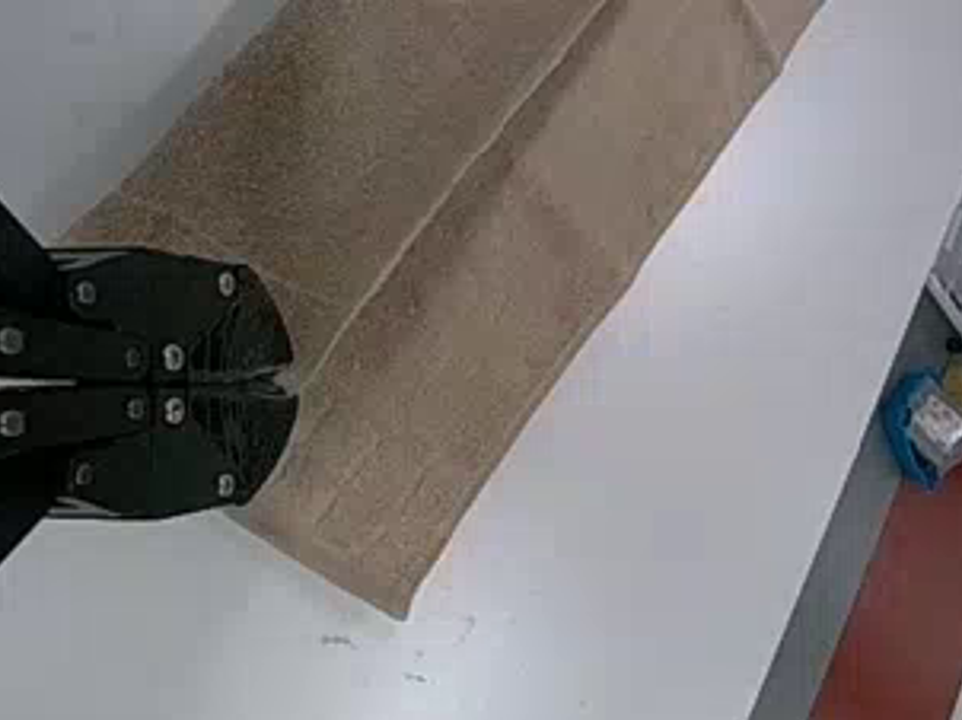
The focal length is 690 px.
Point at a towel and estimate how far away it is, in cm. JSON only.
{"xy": [479, 272], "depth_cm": 33.0}
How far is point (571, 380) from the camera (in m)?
0.381
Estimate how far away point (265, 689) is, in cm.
30.2
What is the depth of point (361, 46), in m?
0.276
